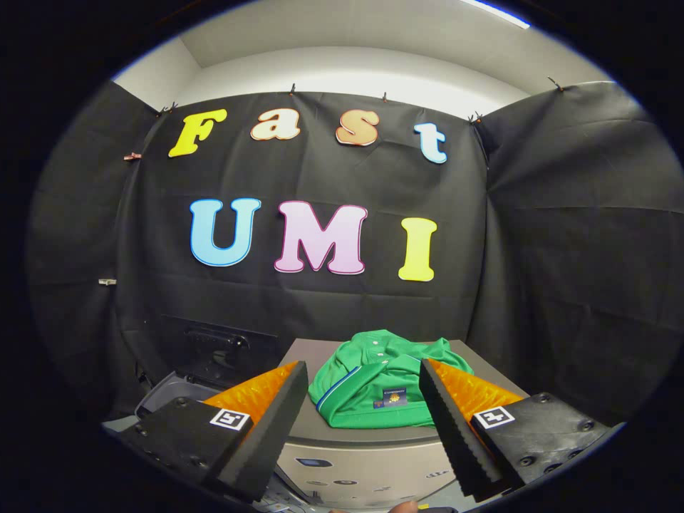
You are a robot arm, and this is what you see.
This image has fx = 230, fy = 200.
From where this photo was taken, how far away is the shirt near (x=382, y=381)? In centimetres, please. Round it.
23
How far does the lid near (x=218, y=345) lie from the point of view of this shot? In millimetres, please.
474
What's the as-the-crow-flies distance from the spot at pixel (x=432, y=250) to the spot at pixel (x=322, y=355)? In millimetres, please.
724
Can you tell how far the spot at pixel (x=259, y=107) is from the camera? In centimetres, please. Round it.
88
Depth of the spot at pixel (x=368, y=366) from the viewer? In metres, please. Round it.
0.27
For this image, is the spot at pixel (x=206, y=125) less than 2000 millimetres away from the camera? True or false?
true
